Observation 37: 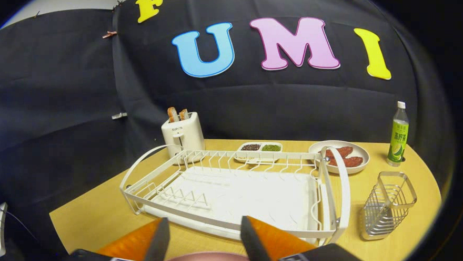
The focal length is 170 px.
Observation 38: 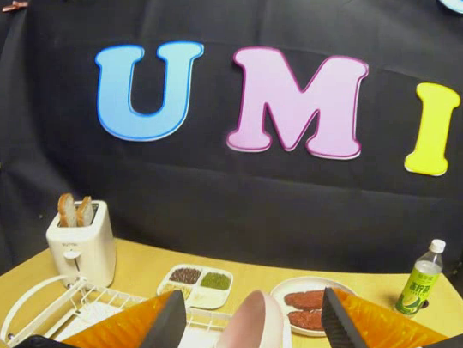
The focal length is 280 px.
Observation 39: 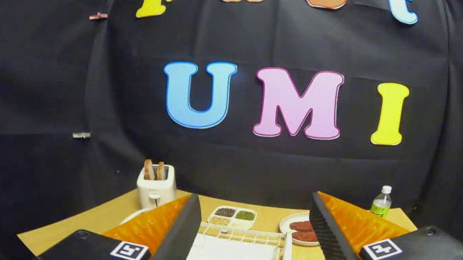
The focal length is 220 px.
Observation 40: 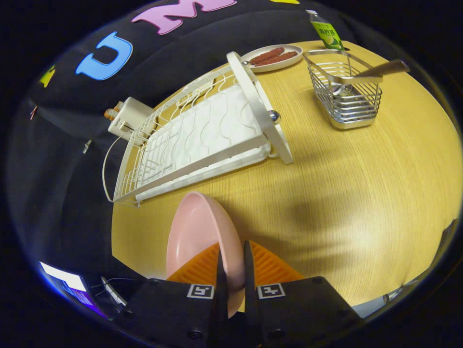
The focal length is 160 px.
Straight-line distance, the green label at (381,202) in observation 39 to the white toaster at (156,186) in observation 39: 68.4 cm.
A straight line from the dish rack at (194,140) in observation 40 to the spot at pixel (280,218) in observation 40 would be 24.6 cm long.
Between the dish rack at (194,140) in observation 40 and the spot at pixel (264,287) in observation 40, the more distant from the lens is the dish rack at (194,140) in observation 40.
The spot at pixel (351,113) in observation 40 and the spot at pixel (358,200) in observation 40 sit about 13.1 cm from each other.
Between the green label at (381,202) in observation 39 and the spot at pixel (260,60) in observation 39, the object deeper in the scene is the spot at pixel (260,60) in observation 39.
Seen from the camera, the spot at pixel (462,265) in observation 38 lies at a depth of 73.6 cm.
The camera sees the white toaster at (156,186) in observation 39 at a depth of 66.0 cm.
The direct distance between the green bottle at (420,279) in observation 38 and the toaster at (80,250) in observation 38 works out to 66.5 cm.
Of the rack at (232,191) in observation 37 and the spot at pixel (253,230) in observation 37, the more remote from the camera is the rack at (232,191) in observation 37.
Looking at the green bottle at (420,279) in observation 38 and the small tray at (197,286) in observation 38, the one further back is the small tray.
